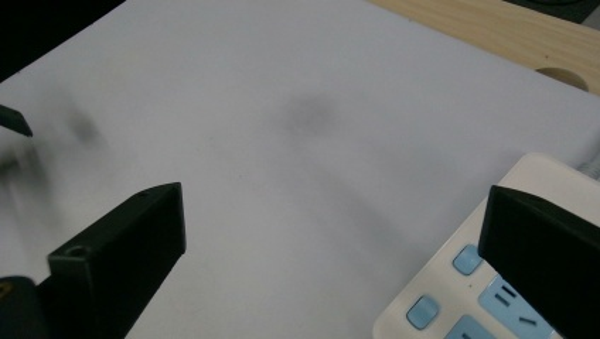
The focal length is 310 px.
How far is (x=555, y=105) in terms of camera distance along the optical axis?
9.72 inches

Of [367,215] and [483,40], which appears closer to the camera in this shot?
[367,215]

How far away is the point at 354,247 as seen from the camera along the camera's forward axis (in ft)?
0.750

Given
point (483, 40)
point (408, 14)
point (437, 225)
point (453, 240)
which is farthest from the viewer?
point (408, 14)

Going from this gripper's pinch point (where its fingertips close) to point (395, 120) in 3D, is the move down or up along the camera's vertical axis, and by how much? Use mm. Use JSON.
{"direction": "up", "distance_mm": 50}

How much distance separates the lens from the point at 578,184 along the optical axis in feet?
0.623

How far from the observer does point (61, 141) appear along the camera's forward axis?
367mm

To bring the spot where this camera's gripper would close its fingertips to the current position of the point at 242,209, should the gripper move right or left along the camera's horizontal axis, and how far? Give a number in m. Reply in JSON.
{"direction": "left", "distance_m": 0.058}

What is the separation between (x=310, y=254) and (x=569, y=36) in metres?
0.330

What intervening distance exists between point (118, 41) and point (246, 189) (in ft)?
1.128

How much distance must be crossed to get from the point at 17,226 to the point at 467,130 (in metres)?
0.447

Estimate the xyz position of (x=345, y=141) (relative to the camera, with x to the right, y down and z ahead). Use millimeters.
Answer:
(41, -24, 274)

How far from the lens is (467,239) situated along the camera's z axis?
0.618 ft

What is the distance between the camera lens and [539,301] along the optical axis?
74 millimetres

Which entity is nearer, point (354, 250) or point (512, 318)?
point (512, 318)

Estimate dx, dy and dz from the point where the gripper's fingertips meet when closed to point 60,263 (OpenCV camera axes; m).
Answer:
(-0.052, 0.011, -0.057)

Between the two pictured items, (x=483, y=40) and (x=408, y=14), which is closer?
(x=483, y=40)

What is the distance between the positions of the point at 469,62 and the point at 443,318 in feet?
0.752

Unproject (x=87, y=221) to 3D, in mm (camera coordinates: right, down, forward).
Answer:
(-209, 51, 301)

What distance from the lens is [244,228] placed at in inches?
10.14

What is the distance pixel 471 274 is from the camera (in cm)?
17.8

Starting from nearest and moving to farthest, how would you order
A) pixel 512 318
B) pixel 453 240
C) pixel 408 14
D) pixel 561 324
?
pixel 561 324
pixel 512 318
pixel 453 240
pixel 408 14

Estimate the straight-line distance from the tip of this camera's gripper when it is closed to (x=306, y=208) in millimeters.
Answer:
143

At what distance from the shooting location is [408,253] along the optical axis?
0.714 ft

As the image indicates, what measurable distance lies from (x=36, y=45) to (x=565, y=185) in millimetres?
729

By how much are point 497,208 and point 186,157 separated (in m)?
0.281

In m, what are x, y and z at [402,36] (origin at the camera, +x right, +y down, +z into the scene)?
(0.108, -0.139, 0.320)
